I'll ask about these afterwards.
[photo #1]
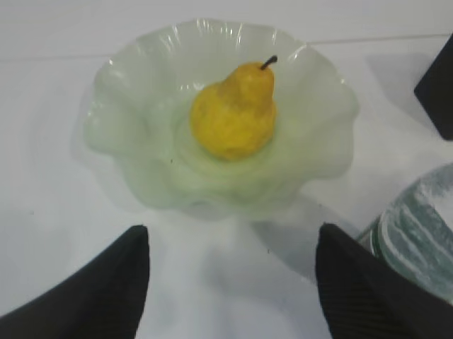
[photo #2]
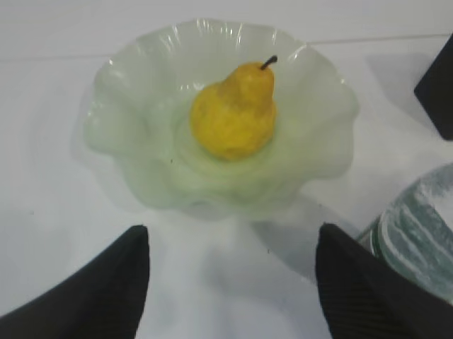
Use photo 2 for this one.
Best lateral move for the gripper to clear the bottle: left.
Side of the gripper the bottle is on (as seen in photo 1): right
